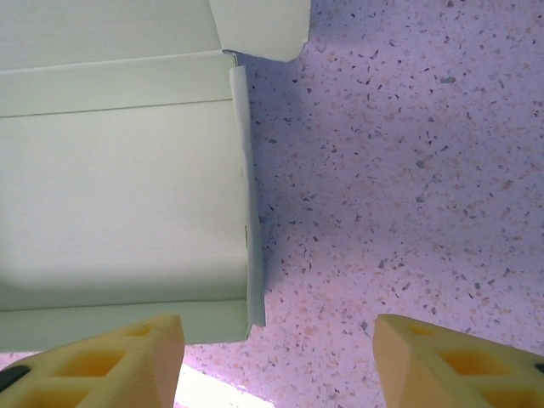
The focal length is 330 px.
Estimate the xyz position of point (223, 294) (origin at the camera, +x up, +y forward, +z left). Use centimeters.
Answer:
(-4.3, 16.5, 2.4)

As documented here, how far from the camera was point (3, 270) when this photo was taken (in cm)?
16.8

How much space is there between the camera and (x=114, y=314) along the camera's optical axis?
15.8 cm

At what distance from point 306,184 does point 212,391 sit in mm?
113

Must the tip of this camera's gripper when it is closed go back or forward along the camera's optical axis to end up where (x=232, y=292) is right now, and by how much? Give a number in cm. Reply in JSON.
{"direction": "forward", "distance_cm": 7.2}

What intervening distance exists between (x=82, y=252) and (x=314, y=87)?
0.14m

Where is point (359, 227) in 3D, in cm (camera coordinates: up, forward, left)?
(-1.0, 16.4, -4.2)

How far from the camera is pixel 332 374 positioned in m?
0.16

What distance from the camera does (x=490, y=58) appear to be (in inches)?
6.45

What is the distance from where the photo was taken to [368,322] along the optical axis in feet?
0.53

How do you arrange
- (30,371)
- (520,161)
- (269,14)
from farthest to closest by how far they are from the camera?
(520,161) → (269,14) → (30,371)

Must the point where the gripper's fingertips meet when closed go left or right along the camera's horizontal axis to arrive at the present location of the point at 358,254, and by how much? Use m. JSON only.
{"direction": "right", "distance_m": 0.040}

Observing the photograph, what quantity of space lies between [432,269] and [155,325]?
0.439ft

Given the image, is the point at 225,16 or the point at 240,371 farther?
the point at 240,371

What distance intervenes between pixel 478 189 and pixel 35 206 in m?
0.22

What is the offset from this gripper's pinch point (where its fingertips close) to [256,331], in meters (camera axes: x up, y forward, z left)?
(-0.027, 0.071, 0.010)

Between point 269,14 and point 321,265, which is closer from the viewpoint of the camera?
point 269,14

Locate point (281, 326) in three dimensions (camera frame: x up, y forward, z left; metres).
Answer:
(-0.059, 0.164, -0.004)

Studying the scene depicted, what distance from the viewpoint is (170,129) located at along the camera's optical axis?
16.7 centimetres

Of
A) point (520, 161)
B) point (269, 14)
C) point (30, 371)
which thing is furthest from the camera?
point (520, 161)

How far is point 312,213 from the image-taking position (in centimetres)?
16.5

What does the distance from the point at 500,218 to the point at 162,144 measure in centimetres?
17.1

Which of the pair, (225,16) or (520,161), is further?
(520,161)

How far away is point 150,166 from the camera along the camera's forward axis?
0.548ft

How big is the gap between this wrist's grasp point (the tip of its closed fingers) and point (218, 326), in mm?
53

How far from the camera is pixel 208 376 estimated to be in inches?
6.47

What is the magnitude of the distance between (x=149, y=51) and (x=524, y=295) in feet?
0.66
